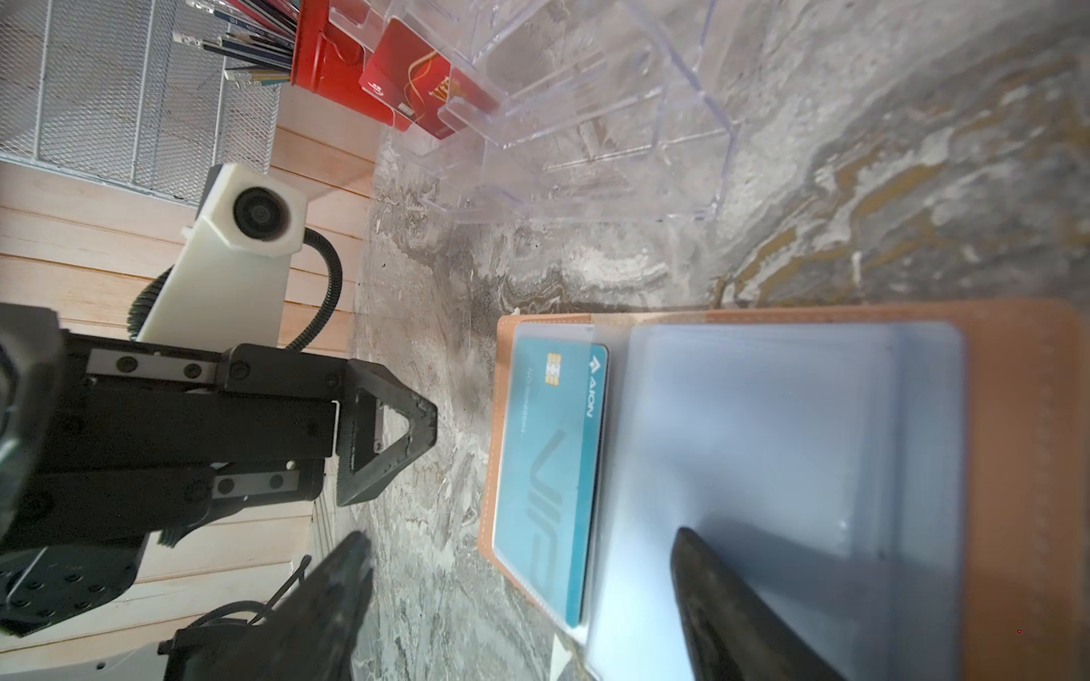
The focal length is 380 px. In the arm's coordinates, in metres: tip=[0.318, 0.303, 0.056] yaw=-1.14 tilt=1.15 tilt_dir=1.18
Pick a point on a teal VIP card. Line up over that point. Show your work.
Teal VIP card: at (558, 370)
Going straight down, the gripper lands at: (627, 535)
Offset right in the picture ≈ -0.026 m
Offset up in the picture ≈ 0.052 m
Picture right, in the arm's axes = (cos(yaw), sin(yaw)) = (cos(-1.14), sin(-1.14)) = (0.418, -0.909)
Picture up, in the arm's axes = (-sin(yaw), cos(yaw)) = (0.909, 0.418)
Move = offset right × picture right + offset up × picture up = -0.026 × (0.418, -0.909) + 0.052 × (0.909, 0.418) = (0.036, 0.045) m
Target = tip + move = (0.318, 0.303) + (0.036, 0.045) = (0.354, 0.348) m
Length of the move = √(0.036² + 0.045²) = 0.058 m
Lined up before moving (within 0.02 m)? 0.058 ≥ 0.02, so no
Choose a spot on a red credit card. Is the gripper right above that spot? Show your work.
Red credit card: at (406, 72)
Going straight down, the gripper lands at: (627, 535)
Offset right in the picture ≈ -0.070 m
Offset up in the picture ≈ 0.192 m
Picture right, in the arm's axes = (cos(yaw), sin(yaw)) = (cos(-1.14), sin(-1.14)) = (0.418, -0.909)
Picture up, in the arm's axes = (-sin(yaw), cos(yaw)) = (0.909, 0.418)
Move = offset right × picture right + offset up × picture up = -0.070 × (0.418, -0.909) + 0.192 × (0.909, 0.418) = (0.145, 0.144) m
Target = tip + move = (0.318, 0.303) + (0.145, 0.144) = (0.463, 0.447) m
Length of the move = √(0.145² + 0.144²) = 0.204 m
Lined up (within 0.02 m)? 0.204 ≥ 0.02, so no
